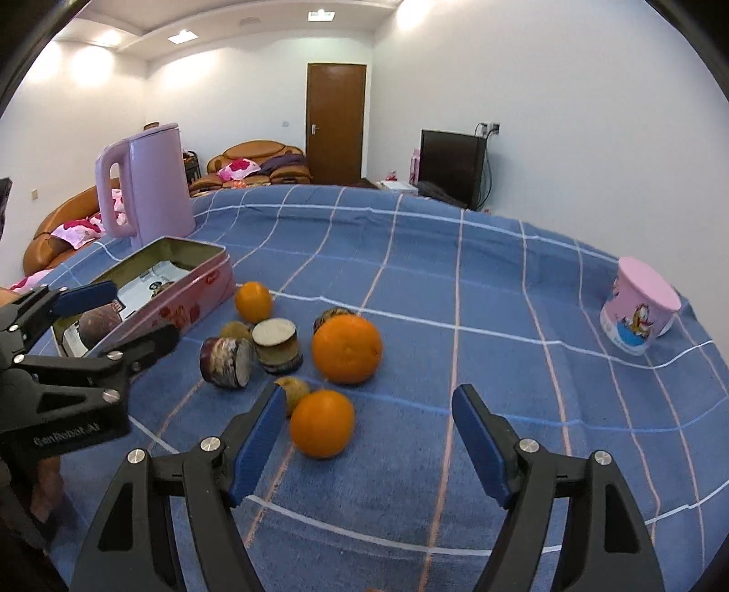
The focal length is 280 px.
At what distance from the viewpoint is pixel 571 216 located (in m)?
0.907

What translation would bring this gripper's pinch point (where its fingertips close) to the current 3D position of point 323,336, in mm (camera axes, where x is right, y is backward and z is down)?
(-30, -50, -21)

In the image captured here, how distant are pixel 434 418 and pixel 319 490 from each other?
0.085 m

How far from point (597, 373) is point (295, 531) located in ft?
0.905

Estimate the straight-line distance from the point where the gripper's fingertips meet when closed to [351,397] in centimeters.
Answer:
5.6

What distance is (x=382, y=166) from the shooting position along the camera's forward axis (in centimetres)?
327.4

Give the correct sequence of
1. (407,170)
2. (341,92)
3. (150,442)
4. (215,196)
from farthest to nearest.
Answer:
(341,92)
(407,170)
(215,196)
(150,442)

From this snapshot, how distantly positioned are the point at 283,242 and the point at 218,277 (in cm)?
14.3

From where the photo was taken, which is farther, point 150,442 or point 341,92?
point 341,92

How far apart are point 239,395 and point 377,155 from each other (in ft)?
12.815

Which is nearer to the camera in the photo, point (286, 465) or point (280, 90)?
point (286, 465)

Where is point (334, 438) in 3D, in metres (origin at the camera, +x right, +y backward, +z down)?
(-0.017, -0.133, 0.065)

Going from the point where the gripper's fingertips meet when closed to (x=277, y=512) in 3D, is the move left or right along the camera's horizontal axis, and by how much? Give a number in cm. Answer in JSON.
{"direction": "left", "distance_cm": 4.8}

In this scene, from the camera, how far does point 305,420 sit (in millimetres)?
138

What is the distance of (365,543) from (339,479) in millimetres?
40

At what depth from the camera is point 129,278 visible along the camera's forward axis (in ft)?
0.843

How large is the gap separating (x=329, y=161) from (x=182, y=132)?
241.3 cm

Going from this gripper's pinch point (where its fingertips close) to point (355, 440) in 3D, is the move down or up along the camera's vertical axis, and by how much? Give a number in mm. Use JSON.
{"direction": "down", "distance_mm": 39}

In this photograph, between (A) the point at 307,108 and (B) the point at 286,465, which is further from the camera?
(A) the point at 307,108

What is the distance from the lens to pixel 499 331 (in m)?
0.240

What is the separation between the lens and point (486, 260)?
0.326 metres

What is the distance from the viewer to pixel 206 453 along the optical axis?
63 mm

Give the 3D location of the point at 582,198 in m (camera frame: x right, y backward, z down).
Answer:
(0.884, -0.822, -0.470)

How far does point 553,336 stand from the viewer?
23.5cm

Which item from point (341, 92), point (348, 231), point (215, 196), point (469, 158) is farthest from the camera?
point (341, 92)

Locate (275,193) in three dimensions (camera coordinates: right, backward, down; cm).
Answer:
(-15.0, -40.9, -19.5)

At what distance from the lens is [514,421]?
0.531 feet
